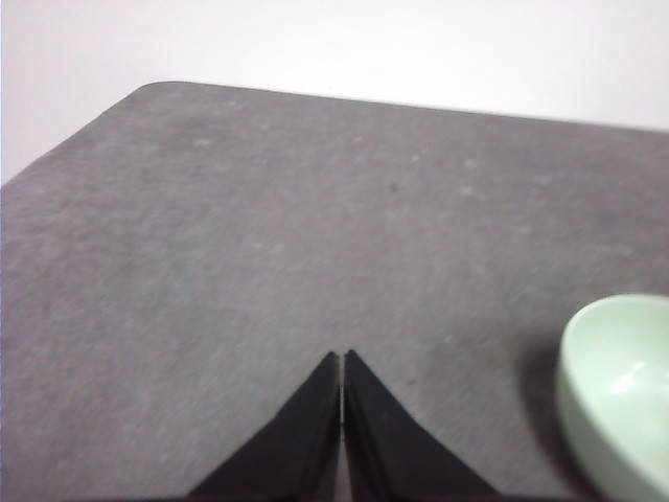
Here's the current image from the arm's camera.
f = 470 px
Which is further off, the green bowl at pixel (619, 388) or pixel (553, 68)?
Pixel (553, 68).
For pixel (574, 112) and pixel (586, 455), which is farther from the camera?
Pixel (574, 112) lies farther out.
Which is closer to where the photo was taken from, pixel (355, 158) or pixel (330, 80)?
Pixel (355, 158), I think.
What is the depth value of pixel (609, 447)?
Roughly 7.8 in from the viewpoint.
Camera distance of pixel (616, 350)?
Pixel (616, 350) sits about 10.5 in away.
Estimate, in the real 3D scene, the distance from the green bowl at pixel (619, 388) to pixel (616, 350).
approx 0.8 in
